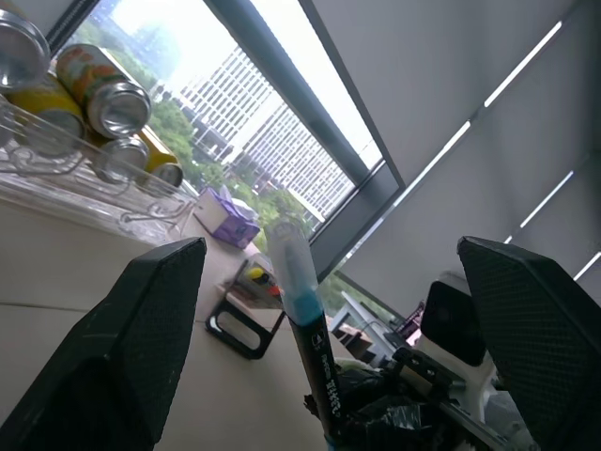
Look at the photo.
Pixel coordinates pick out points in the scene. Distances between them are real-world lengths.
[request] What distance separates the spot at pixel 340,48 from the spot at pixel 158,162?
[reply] I get 580 millimeters.
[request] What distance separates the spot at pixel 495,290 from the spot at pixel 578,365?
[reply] I get 25 millimeters.
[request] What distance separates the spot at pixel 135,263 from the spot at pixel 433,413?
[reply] I get 191 millimeters.
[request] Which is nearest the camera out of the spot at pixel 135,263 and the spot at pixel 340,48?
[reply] It looks like the spot at pixel 135,263 is nearer.
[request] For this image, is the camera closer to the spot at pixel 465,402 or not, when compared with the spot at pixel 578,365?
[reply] no
